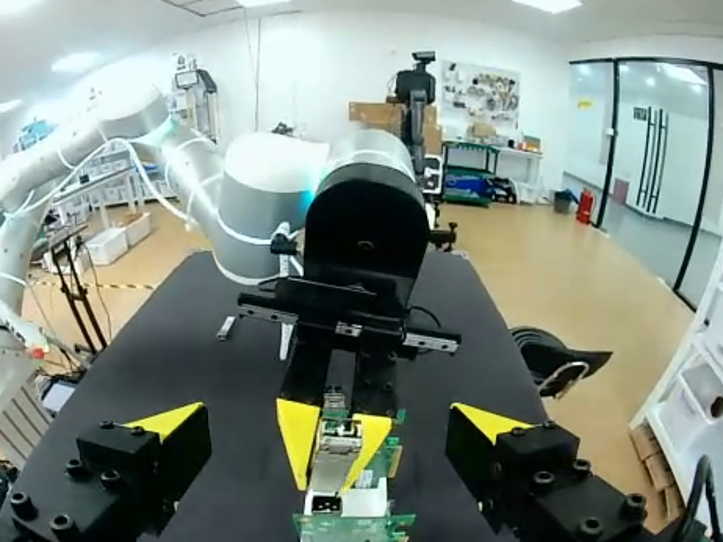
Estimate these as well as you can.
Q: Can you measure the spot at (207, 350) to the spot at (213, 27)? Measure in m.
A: Approximately 4.27 meters.
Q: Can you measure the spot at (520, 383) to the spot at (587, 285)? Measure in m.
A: Approximately 2.31 meters.
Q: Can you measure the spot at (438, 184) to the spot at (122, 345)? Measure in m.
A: Approximately 3.28 meters.
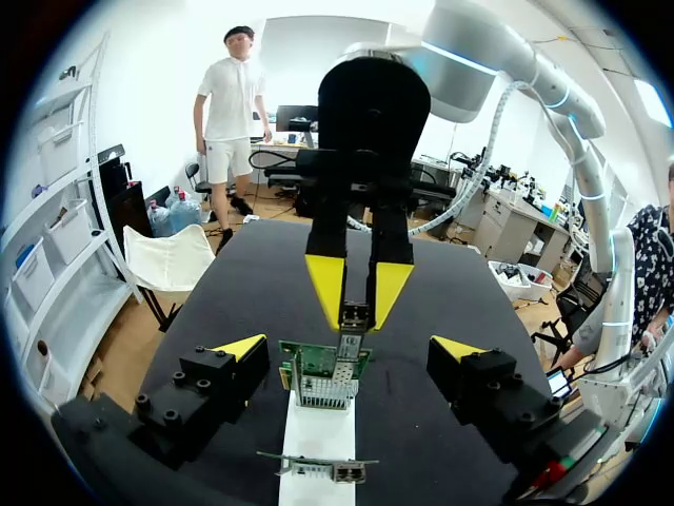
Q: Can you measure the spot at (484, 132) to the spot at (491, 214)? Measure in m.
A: Approximately 1.44 meters.
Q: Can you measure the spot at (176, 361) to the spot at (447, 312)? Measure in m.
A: Approximately 0.47 meters.
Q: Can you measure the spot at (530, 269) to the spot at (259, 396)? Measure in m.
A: Approximately 2.41 meters.
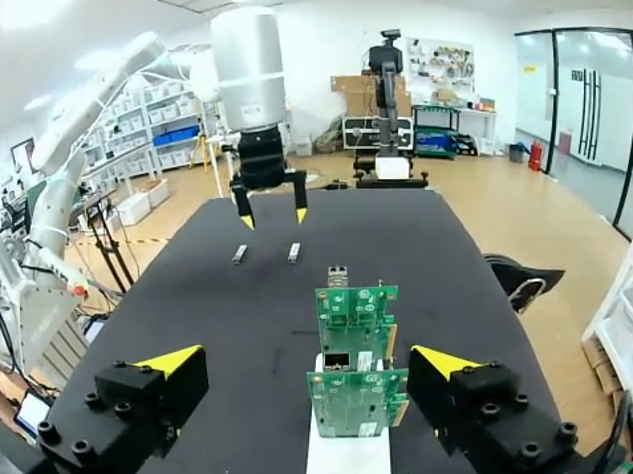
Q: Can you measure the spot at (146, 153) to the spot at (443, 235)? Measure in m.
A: Approximately 4.40 meters.
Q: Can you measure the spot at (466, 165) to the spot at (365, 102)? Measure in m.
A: Approximately 1.51 meters.
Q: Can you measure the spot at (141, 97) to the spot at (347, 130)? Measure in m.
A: Approximately 3.38 meters.
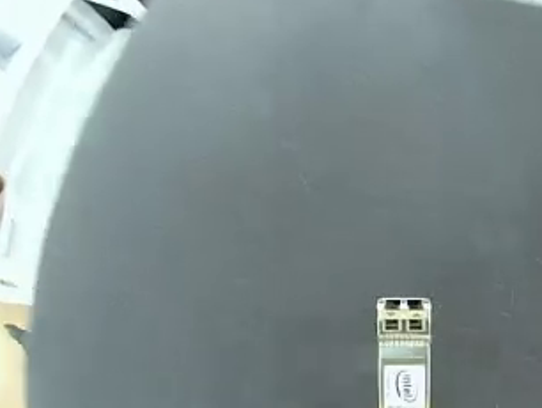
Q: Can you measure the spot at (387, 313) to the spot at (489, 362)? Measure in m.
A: Approximately 0.04 meters.
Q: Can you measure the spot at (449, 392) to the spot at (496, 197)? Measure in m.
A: Approximately 0.07 meters.
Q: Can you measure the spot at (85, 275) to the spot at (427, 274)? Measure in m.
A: Approximately 0.18 meters.
